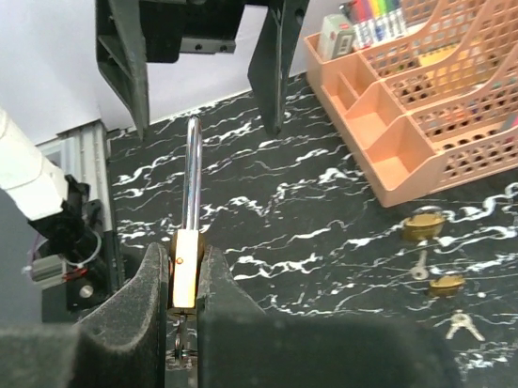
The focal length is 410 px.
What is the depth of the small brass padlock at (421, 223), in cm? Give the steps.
True span ≈ 5.1 cm
Opposite edges: (403, 227), (445, 219)
Span in pixels = √((445 − 403)² + (227 − 219)²) = 43 px
Depth = focal length × true span / span in pixels = 410 × 5.1 / 43 = 48.6 cm
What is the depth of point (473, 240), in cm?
53.4
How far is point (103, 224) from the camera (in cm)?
68.6
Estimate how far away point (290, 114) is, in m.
0.740
